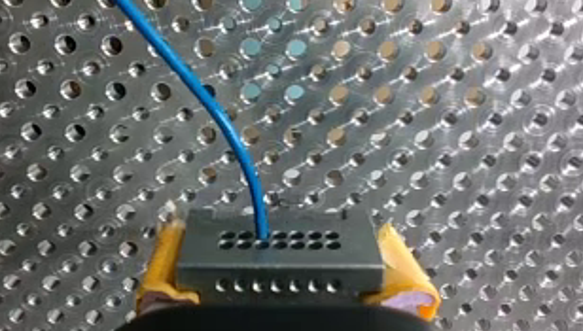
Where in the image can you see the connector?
(281,252)

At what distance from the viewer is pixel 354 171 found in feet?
1.009

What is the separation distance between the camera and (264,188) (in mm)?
311

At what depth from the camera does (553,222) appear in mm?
320

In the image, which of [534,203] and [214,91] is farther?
[534,203]

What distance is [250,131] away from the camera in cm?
30.2

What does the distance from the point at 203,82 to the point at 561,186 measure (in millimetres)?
198

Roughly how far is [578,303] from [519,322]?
3.4 centimetres

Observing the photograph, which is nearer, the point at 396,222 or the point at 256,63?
the point at 256,63

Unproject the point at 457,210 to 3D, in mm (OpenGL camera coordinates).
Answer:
(91, -25, -317)

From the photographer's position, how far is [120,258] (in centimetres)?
32.0

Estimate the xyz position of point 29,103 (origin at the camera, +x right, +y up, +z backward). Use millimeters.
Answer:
(-135, 32, -289)

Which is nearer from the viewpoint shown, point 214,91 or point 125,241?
point 214,91

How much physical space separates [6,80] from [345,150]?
0.177 m

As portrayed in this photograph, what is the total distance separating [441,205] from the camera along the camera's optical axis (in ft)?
1.035

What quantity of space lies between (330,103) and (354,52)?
0.028m

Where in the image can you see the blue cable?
[192, 76]

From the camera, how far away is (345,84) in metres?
0.292

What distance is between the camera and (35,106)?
0.951 ft
